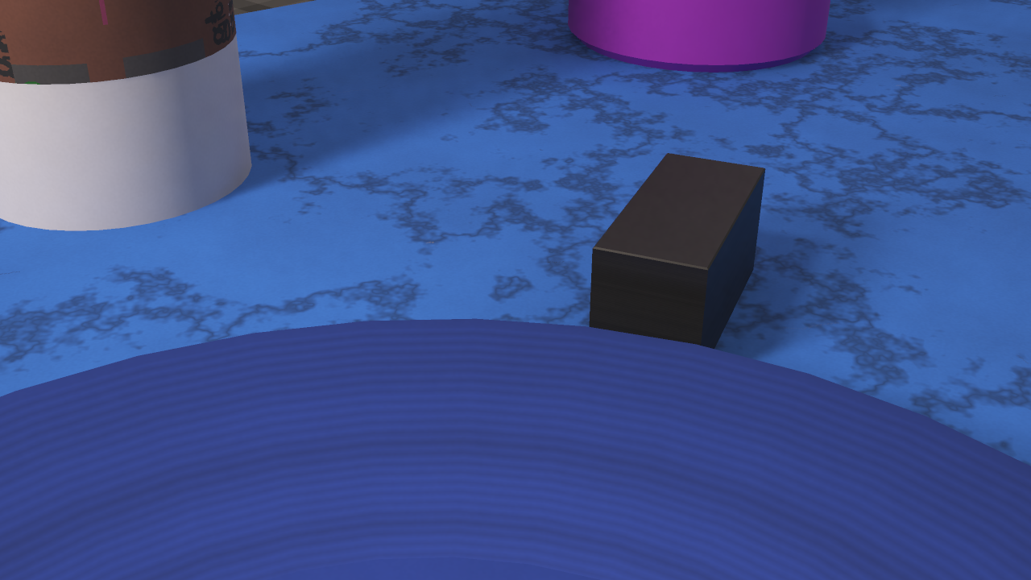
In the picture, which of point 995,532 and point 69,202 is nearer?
point 995,532

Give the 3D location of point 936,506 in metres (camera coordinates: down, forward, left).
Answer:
(0.034, 0.180, -0.067)

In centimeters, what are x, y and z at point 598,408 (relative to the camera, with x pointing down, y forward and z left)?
(2.1, 20.5, -1.5)

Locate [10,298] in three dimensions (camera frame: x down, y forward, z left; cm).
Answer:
(0.2, 26.6, 11.9)

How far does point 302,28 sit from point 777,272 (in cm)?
25.7

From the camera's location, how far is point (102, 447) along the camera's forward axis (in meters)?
0.193

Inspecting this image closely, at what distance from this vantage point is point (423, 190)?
1.052 ft

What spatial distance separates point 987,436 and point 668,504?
0.074 meters

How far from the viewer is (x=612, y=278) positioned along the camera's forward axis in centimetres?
23.1

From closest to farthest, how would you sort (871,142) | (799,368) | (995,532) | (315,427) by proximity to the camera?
(995,532)
(315,427)
(799,368)
(871,142)

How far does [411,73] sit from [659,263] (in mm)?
210

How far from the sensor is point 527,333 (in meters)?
0.219

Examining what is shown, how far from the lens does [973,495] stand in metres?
0.180

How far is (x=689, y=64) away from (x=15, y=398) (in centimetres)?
27.7

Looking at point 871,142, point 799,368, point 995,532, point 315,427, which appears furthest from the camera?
point 871,142

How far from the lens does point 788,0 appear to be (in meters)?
0.403

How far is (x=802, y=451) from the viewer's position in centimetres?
19.3

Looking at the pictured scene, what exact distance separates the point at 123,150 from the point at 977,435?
0.697 feet

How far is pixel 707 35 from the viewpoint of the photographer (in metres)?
0.403

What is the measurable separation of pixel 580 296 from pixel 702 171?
0.134ft

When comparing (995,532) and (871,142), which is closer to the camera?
(995,532)

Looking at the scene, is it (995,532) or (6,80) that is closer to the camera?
(995,532)

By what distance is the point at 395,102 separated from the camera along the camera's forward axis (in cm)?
38.4
